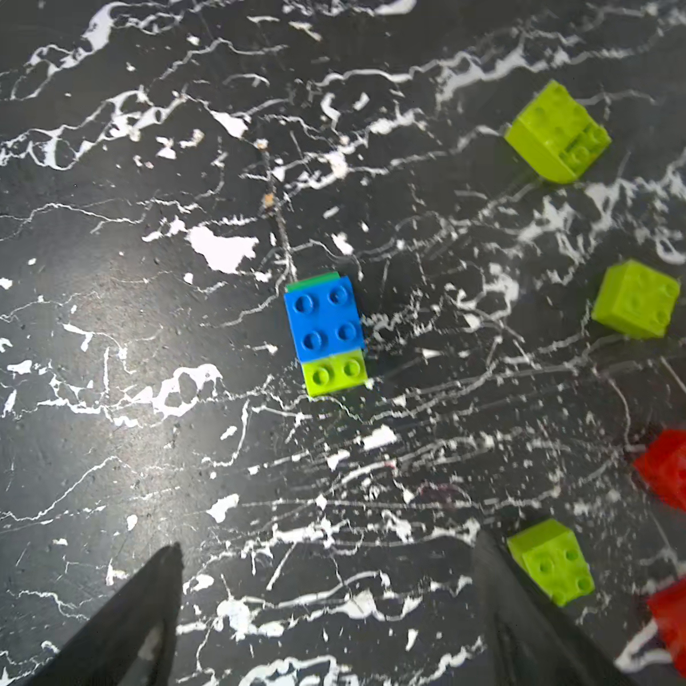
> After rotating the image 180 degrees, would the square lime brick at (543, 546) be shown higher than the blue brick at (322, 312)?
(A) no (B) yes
(B)
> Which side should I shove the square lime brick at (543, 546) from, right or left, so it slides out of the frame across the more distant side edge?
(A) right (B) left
(A)
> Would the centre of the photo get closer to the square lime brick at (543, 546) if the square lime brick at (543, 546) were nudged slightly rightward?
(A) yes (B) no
(B)
